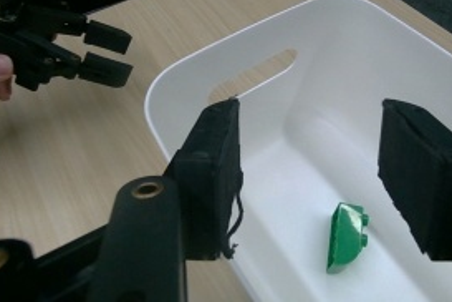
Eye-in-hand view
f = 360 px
Operator: For the bin near [176, 82] to reach the location of the green brick near [346, 234], what distances along the camera's left/right, up/down and forward/back are needed? Give it in millimetres. Use signs: + is left and up and forward.
Robot: (-117, -114, 49)
Operator: With the gripper camera view in mind, would the green brick near [346, 234] be wider than 59 mm? Answer yes or no.
Robot: No.
